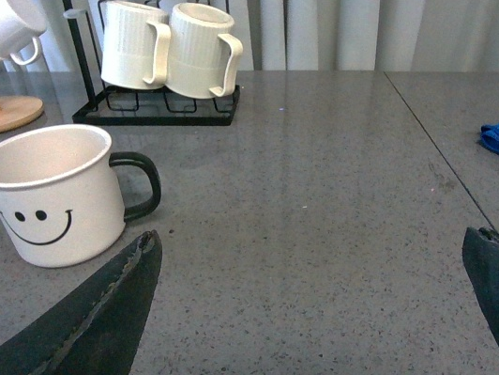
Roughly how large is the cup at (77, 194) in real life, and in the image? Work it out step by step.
Actual span ≈ 11.6 cm
Endpoints: (39, 129), (108, 246)
Apparent span = √((108 − 39)² + (246 − 129)²) = 136 px
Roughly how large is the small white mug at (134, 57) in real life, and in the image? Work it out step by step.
Actual span ≈ 10.1 cm
Endpoints: (133, 88), (138, 3)
Apparent span = √((138 − 133)² + (88 − 3)²) = 85 px
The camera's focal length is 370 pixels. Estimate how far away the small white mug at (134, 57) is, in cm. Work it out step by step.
Depth = focal length × actual span ÷ apparent span = 370 × 10.1 ÷ 85 = 44.0 cm
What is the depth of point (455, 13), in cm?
70.1
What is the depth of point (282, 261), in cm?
29.9
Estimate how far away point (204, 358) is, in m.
0.231
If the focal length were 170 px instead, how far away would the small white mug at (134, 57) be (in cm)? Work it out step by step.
Depth = focal length × actual span ÷ apparent span = 170 × 10.1 ÷ 85 = 20.2 cm
